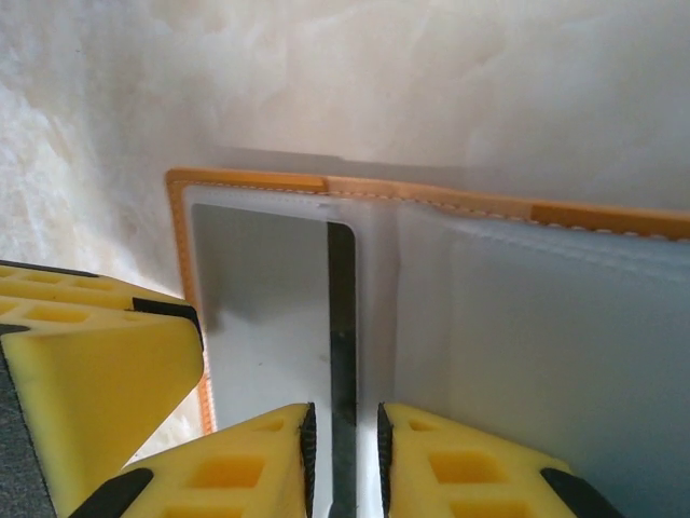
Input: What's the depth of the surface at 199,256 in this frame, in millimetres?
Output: about 129 millimetres
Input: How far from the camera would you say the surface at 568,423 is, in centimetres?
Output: about 6.6 centimetres
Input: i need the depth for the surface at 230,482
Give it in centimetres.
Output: about 7.2 centimetres
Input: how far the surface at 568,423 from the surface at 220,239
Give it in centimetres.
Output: about 9.4 centimetres
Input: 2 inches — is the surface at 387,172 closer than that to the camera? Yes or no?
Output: no
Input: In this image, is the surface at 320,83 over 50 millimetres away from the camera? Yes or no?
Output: yes
